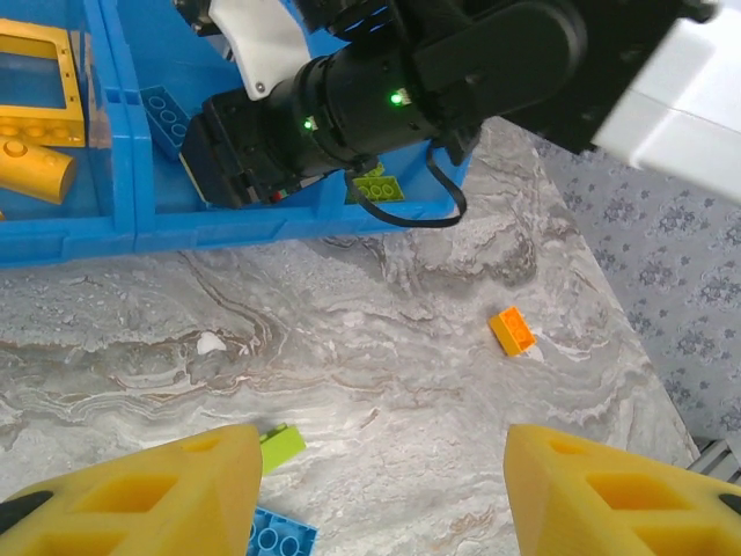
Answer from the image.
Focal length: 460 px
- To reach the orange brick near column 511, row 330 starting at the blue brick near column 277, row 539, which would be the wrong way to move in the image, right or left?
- left
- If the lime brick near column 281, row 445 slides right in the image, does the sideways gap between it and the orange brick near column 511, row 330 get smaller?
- yes
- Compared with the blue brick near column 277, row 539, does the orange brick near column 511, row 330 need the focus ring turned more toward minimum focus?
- no
